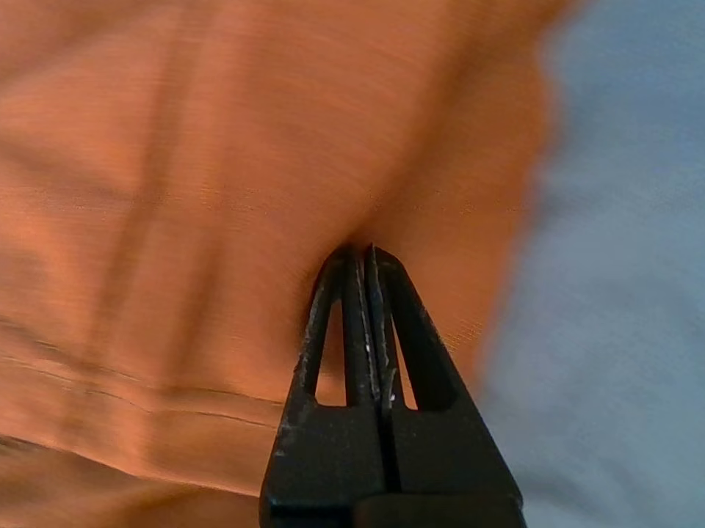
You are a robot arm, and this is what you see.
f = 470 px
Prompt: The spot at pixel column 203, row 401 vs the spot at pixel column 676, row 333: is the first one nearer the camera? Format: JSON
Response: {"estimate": true}

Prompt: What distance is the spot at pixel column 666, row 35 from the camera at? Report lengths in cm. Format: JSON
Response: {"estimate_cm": 16.5}

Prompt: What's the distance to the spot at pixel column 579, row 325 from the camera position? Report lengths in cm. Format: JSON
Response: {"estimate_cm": 17.9}

